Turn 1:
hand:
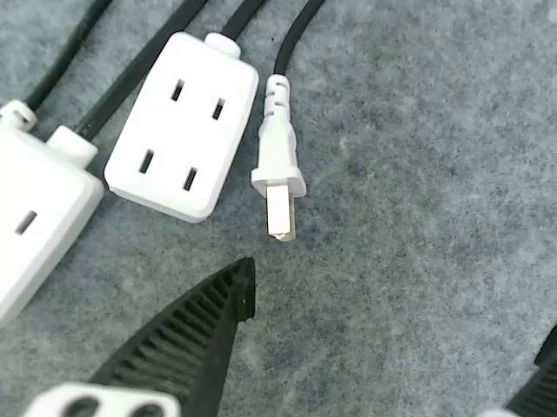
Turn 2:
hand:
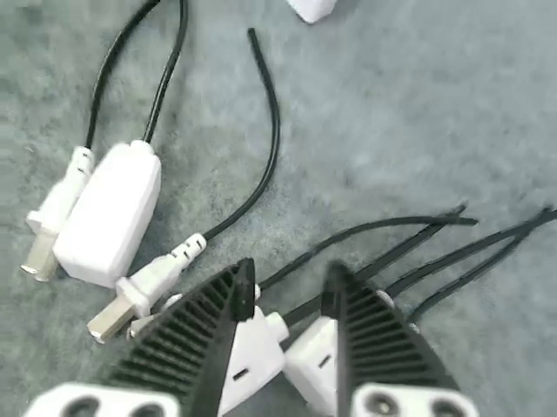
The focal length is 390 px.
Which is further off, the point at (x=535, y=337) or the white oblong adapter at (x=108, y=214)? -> The point at (x=535, y=337)
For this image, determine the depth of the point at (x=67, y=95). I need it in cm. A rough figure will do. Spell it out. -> Seventeen centimetres
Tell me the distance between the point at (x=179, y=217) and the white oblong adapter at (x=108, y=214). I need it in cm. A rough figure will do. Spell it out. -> Four centimetres
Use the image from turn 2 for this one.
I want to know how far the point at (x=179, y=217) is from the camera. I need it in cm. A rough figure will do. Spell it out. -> Seventeen centimetres
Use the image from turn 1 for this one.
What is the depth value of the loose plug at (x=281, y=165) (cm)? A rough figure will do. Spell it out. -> Eleven centimetres
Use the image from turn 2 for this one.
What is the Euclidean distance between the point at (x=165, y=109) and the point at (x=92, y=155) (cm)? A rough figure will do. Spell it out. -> Four centimetres
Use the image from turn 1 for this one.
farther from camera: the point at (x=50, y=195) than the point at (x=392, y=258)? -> Nope
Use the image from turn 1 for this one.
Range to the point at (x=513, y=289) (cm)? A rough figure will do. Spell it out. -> Fifteen centimetres
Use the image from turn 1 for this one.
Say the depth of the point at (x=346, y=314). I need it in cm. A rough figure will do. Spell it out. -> Fourteen centimetres
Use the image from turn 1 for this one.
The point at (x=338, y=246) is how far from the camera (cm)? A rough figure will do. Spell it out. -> Fourteen centimetres
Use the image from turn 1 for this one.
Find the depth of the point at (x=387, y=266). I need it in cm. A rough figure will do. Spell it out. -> Fourteen centimetres
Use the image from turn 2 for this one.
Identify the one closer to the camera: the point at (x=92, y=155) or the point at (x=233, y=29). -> The point at (x=92, y=155)
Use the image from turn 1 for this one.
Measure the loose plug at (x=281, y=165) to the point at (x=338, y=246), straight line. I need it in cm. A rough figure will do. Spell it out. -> Four centimetres
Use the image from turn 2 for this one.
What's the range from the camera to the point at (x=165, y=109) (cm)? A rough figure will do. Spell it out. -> Nineteen centimetres
